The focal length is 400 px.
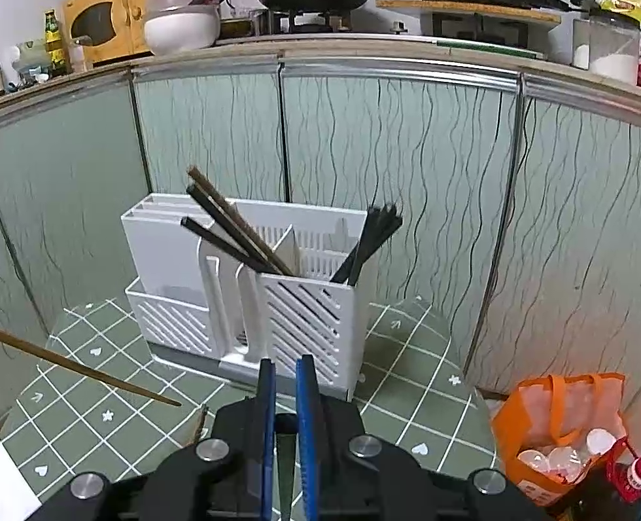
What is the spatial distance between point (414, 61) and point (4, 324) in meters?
1.019

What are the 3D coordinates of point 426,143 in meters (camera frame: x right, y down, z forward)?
(0.190, -0.208, 0.678)

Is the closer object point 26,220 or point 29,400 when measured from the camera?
point 29,400

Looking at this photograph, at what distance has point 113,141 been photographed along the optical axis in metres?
0.909

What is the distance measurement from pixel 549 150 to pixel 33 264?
1081 mm

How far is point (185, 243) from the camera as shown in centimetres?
35.1

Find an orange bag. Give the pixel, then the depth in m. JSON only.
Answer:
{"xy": [566, 420], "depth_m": 0.589}

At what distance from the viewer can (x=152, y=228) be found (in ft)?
1.177

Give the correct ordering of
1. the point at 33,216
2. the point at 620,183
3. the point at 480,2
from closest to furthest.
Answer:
the point at 620,183 → the point at 480,2 → the point at 33,216

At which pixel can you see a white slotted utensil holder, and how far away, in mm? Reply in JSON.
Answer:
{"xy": [246, 283], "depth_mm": 335}

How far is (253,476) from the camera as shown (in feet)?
0.239

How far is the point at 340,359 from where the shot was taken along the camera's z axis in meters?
0.347

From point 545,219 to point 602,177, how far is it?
0.132 m

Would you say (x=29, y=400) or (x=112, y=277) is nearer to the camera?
(x=29, y=400)

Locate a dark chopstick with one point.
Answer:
[285, 485]

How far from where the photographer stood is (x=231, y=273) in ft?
1.131

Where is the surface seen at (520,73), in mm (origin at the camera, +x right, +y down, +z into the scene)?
(327, -299, 538)

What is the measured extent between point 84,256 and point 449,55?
947mm

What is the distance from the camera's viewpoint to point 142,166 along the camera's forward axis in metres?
1.028

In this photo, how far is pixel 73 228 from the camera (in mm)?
861

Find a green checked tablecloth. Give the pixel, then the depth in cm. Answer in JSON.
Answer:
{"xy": [389, 420], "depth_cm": 38.3}

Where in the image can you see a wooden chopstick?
[89,373]
